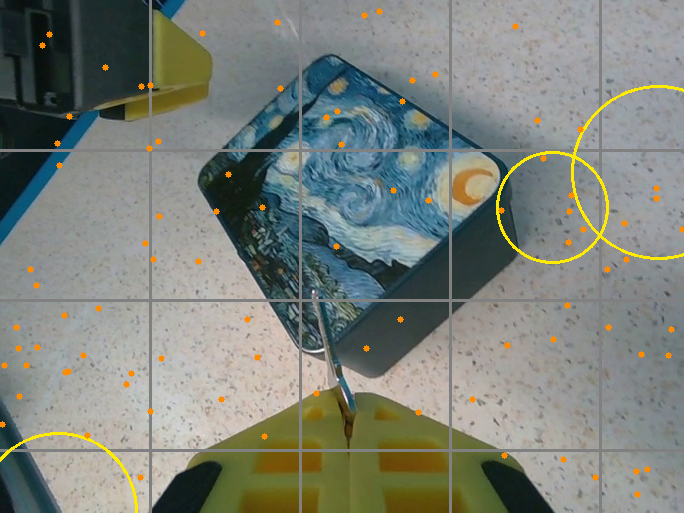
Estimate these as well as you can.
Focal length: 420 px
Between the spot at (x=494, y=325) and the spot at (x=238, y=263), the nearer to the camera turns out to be the spot at (x=494, y=325).
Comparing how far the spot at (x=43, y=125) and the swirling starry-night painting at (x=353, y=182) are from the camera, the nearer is the swirling starry-night painting at (x=353, y=182).
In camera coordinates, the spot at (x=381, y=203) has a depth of 21.0 centimetres.
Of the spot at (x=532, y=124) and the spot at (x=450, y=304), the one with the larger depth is the spot at (x=532, y=124).
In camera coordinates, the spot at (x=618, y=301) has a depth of 21.3 centimetres.
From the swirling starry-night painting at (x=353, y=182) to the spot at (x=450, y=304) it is 8.7 centimetres.
